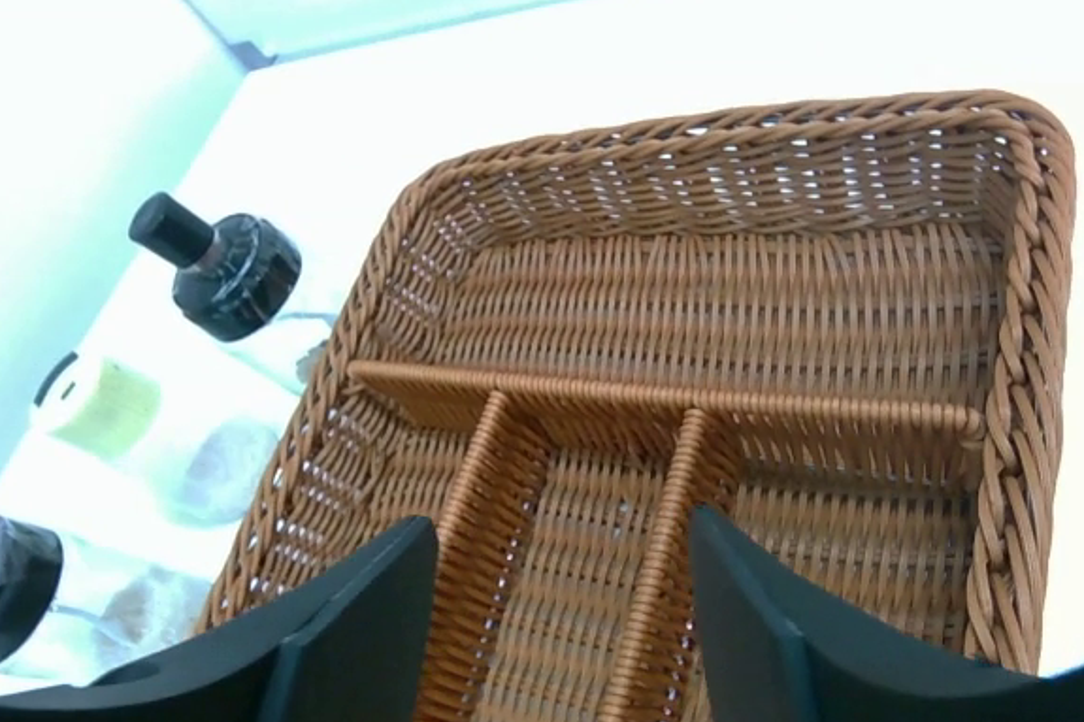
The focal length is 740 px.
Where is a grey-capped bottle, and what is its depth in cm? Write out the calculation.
Pixel: (240, 289)
Endpoints: (199, 325), (277, 228)
Apparent size = √((277 - 199)² + (325 - 228)²) = 124 px
Actual size ≈ 5.6 cm
Distance from the camera = focal length × actual size / apparent size = 740 × 5.6 / 124 = 33.4 cm
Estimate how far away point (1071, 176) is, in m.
0.224
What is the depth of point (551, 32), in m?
0.493
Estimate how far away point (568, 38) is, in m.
0.482
